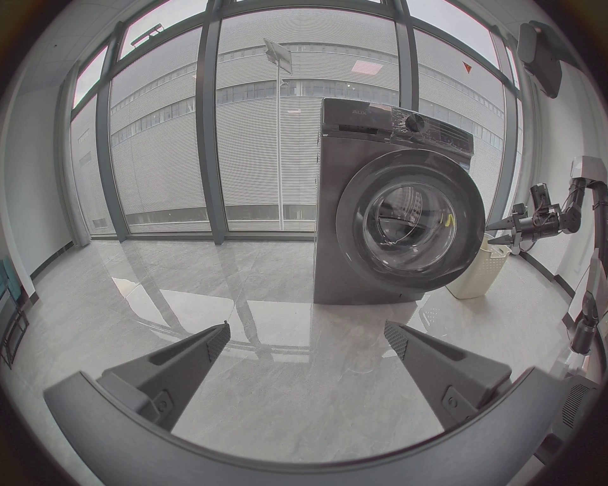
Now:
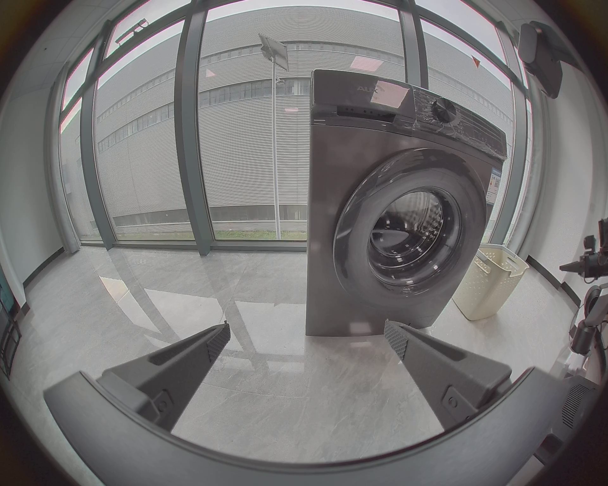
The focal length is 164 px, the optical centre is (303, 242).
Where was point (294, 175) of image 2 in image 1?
[297, 175]
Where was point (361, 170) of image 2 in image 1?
[355, 167]
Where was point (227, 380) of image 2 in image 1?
[247, 341]
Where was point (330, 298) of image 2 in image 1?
[333, 266]
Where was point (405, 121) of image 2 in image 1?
[385, 132]
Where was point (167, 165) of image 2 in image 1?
[185, 162]
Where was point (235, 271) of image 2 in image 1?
[249, 257]
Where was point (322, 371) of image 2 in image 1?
[327, 331]
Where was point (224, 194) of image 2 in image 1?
[239, 189]
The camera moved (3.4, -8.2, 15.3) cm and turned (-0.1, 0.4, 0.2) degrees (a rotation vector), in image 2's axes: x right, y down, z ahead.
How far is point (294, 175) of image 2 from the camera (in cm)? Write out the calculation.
In image 1: (297, 175)
Lens distortion: small
Corrected for the turn = (297, 175) rotated by (0.1, -0.4, -0.2) degrees = (296, 175)
Shift in x = 296 - 294 = 2 px, too small to triangulate
Estimated depth: about 102.8 cm
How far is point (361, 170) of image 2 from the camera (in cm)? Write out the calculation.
In image 1: (355, 167)
Lens distortion: too large to triangulate
Estimated depth: about 31.7 cm
